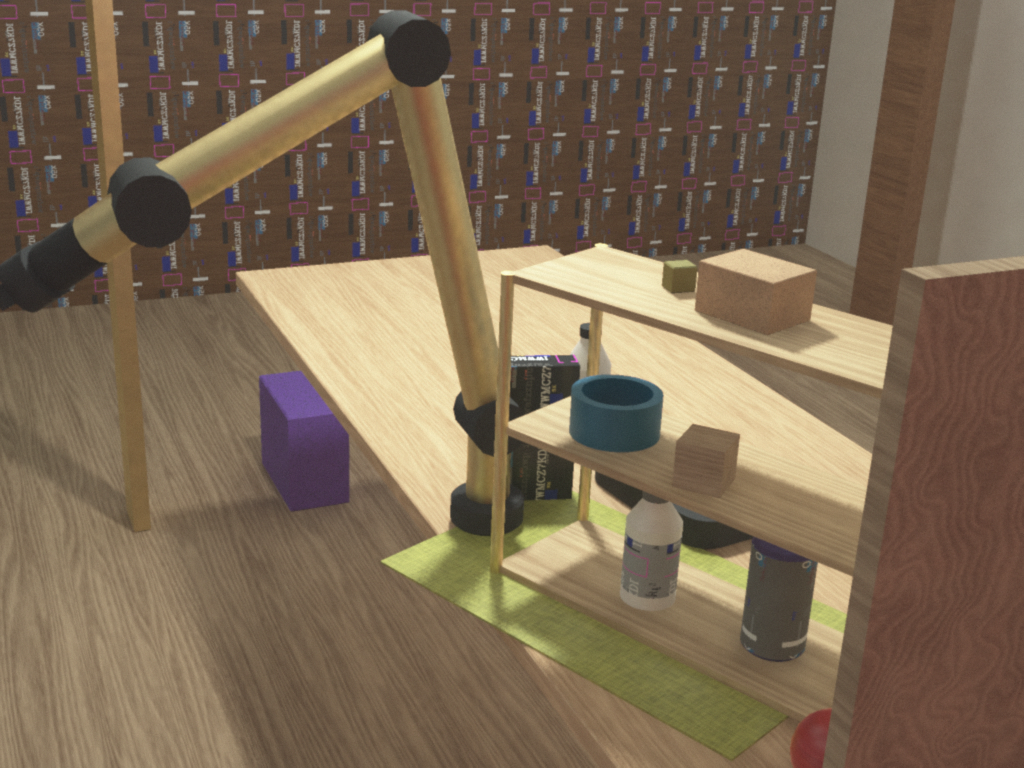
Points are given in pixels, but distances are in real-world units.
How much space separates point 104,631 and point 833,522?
172.2 centimetres

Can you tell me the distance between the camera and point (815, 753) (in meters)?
1.12

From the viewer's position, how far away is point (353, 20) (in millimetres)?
4243

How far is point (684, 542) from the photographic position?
5.082 ft

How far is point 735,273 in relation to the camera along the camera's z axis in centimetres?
120.9

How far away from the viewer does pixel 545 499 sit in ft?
5.38

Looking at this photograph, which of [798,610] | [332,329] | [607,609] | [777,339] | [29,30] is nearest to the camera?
[777,339]

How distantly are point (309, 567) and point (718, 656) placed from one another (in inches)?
62.64

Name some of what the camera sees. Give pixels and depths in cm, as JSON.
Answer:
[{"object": "can", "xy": [777, 602], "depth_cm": 128.5}, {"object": "bottle", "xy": [651, 554], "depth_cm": 136.8}]

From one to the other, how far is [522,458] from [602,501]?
0.12m

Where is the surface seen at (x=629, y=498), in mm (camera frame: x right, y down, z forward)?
(146, 143, 1631)

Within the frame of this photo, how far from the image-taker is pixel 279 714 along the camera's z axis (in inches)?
90.72

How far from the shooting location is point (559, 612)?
1.40 m

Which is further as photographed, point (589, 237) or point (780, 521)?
point (589, 237)

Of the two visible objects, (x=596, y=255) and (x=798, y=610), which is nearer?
(x=798, y=610)

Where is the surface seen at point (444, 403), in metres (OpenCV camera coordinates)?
(-0.099, 0.029, 1.920)

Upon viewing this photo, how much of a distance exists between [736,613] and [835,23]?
4005 millimetres

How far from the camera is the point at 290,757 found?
7.210 ft
